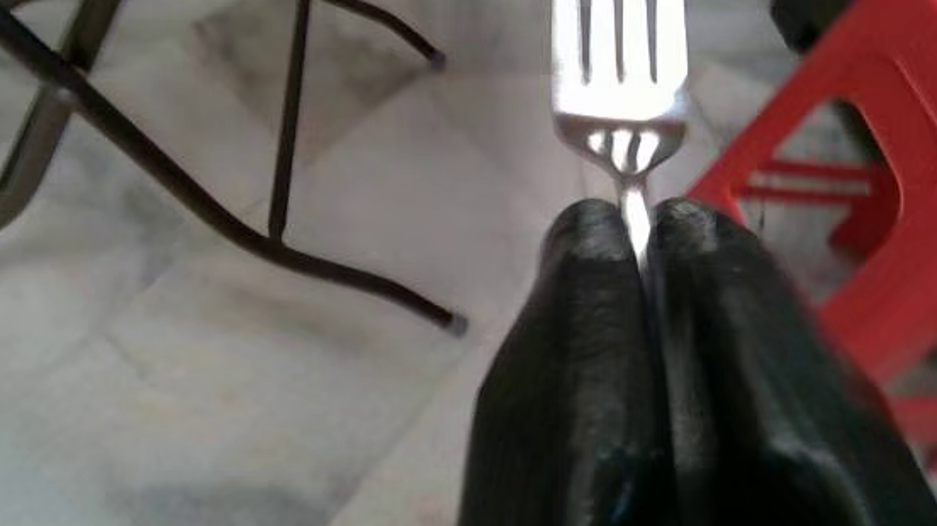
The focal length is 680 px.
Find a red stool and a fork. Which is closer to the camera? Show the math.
Red stool: at (914, 179), depth ≈ 54.4 cm
Fork: at (630, 26), depth ≈ 12.2 cm
Compare the depths: 12.2 < 54.4
Closer: fork
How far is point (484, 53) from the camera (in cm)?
104.0
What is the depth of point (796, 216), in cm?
98.8
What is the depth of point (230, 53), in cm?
92.3
